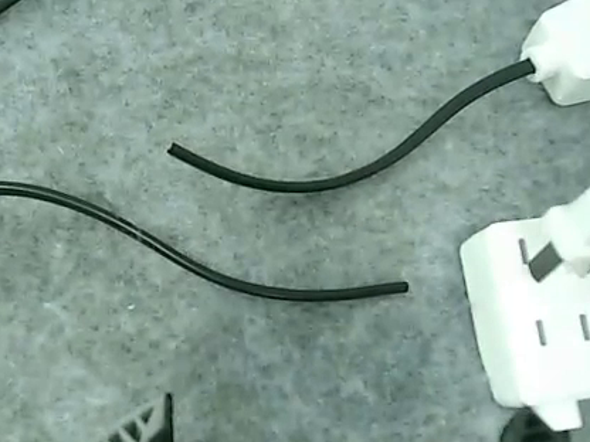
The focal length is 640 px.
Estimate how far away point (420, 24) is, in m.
0.225
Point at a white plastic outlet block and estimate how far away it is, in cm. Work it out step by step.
Pixel: (548, 332)
Opposite edges: (523, 222), (564, 430)
Apparent size = sqrt((564 - 523)**2 + (430 - 222)**2) = 212 px
Physical size ~ 5.6 cm
Depth = focal length * physical size / apparent size = 640 * 5.6 / 212 = 16.9 cm
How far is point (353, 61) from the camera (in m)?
0.218
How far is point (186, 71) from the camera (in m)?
0.211
